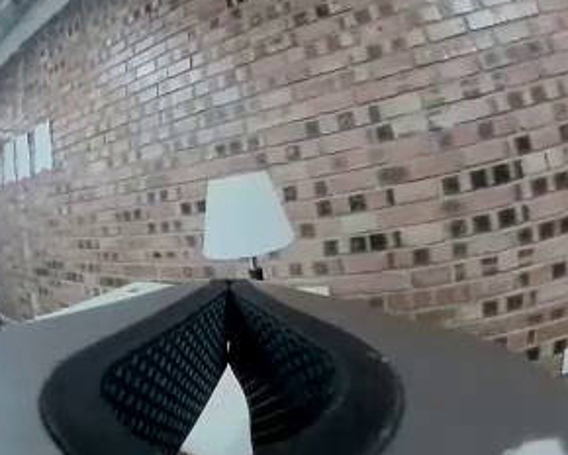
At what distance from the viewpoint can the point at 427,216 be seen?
0.817 metres

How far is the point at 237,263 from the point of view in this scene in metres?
1.031

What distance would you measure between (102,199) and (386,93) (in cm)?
124.4

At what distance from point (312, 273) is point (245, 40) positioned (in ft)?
2.647

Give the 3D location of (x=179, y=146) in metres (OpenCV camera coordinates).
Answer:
(-0.390, -0.293, 1.022)

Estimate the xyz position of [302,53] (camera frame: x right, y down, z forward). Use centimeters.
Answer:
(7.5, -53.3, 81.8)

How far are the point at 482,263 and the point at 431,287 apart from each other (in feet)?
0.505

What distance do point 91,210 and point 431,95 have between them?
4.816ft

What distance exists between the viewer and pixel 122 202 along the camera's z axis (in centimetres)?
116.7

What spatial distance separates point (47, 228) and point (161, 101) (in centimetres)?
110.5

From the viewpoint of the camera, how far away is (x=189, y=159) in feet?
3.343

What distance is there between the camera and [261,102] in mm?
892

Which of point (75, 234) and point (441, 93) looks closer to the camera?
point (441, 93)

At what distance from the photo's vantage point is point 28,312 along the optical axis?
1.661 m

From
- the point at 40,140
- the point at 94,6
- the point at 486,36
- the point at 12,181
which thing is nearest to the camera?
the point at 486,36

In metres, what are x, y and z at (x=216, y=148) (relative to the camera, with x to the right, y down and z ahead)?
(-0.232, -0.269, 0.975)

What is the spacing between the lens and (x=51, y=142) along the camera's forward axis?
4.247ft

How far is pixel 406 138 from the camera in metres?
0.789

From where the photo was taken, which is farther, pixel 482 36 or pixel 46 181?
pixel 46 181

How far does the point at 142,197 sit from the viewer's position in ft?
3.687

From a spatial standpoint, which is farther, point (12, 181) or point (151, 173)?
point (12, 181)

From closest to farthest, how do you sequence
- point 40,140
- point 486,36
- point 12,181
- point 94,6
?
1. point 486,36
2. point 94,6
3. point 40,140
4. point 12,181

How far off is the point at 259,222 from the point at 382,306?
50.6cm
